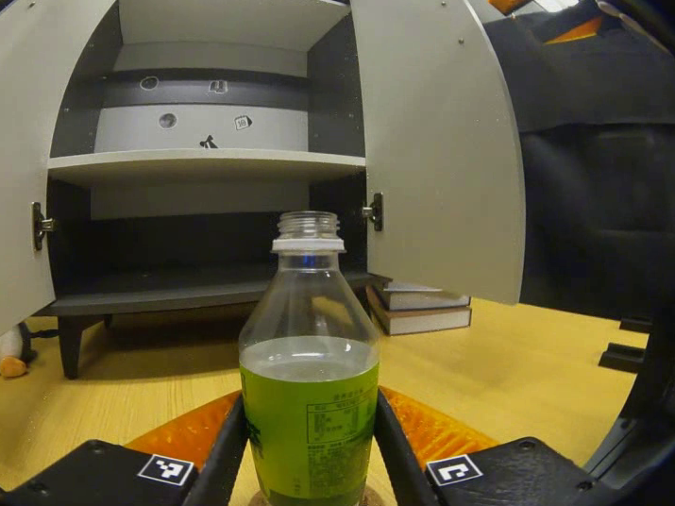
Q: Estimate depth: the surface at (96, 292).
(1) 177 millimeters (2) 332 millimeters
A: 2
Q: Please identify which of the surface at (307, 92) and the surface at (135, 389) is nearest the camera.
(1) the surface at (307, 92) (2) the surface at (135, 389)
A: 2
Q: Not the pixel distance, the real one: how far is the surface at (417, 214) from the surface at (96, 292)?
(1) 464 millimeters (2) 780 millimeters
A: 1
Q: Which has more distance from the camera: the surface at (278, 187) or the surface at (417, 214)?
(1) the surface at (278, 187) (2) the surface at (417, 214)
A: 1
